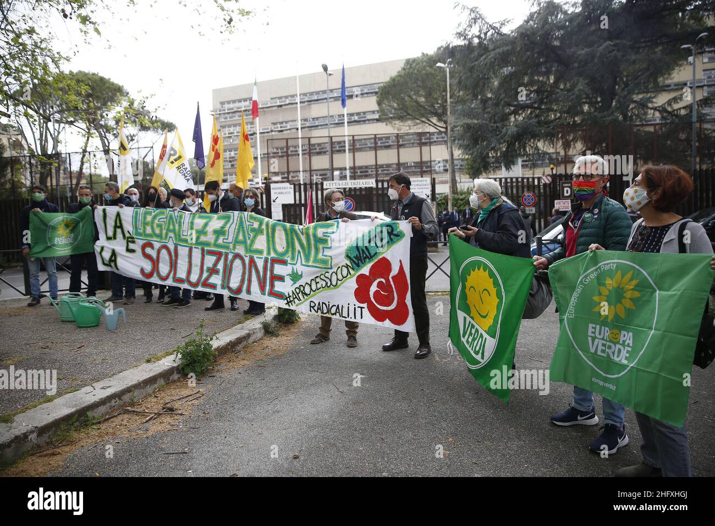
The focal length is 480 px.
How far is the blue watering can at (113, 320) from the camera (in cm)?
652.7
